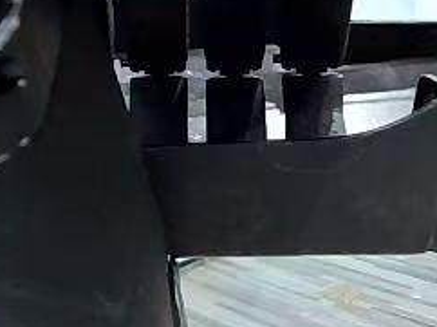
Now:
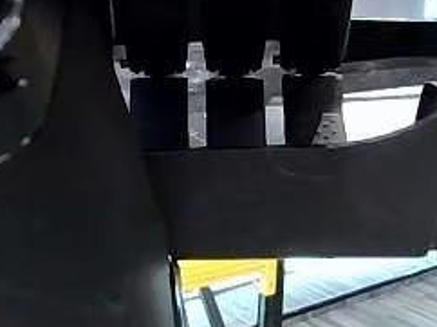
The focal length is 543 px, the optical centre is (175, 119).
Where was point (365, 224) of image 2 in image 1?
on the gripper
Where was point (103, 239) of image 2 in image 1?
on the gripper
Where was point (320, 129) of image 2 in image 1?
on the gripper
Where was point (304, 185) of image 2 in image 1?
on the gripper
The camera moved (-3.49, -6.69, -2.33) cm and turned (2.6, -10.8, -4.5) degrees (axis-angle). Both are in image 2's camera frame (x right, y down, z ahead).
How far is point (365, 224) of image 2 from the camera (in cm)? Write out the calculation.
In image 1: it moves with the camera, so can't triangulate
Depth: about 10.5 cm
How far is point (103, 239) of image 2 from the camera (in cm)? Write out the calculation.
In image 1: it moves with the camera, so can't triangulate
Depth: about 7.7 cm
